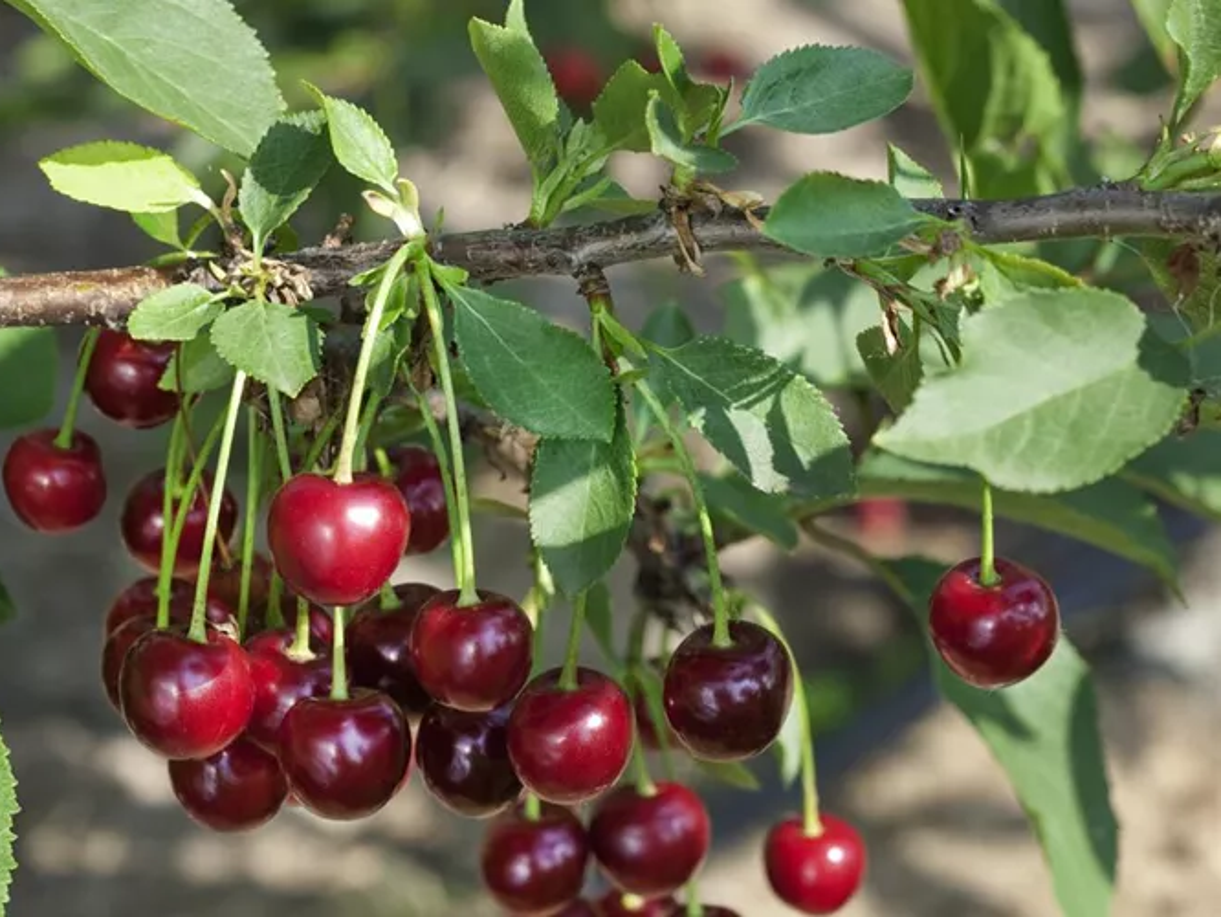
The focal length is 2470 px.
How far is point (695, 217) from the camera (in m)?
0.386
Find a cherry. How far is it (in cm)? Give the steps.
Pixel: (728, 692)
Endpoints: (697, 756), (761, 628)
Span in the image = √((761 - 697)² + (756 - 628)²) = 143 px
True span ≈ 2.3 cm
Depth = focal length × true span / span in the image = 2470 × 2.3 / 143 = 39.7 cm
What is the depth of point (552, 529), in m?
0.378
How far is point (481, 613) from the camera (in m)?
0.383
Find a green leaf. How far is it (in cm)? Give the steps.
Pixel: (1047, 393)
Endpoints: (875, 441), (1179, 356)
Span in the image = √((1179 - 875)² + (441 - 356)²) = 316 px
True span ≈ 4.2 cm
Depth = focal length × true span / span in the image = 2470 × 4.2 / 316 = 32.8 cm
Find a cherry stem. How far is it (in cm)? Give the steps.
Pixel: (365, 360)
Endpoints: (336, 481), (406, 244)
Span in the image = √((406 - 336)² + (481 - 244)²) = 247 px
True span ≈ 3.7 cm
Depth = focal length × true span / span in the image = 2470 × 3.7 / 247 = 37.0 cm
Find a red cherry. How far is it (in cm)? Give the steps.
Pixel: (338, 536)
Endpoints: (270, 543), (407, 529)
Span in the image = √((407 - 270)² + (543 - 529)²) = 138 px
True span ≈ 2.1 cm
Depth = focal length × true span / span in the image = 2470 × 2.1 / 138 = 37.6 cm
